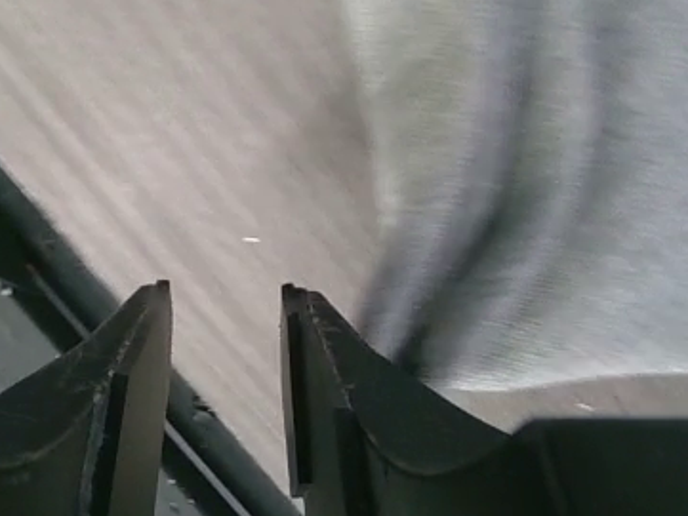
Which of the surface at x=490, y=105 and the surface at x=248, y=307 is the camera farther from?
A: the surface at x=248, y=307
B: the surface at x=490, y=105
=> A
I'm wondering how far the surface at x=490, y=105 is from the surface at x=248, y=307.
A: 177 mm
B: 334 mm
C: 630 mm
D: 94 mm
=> D
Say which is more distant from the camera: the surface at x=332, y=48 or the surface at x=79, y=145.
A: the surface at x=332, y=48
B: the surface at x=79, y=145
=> B
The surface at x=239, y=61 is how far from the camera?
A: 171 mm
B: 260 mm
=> A
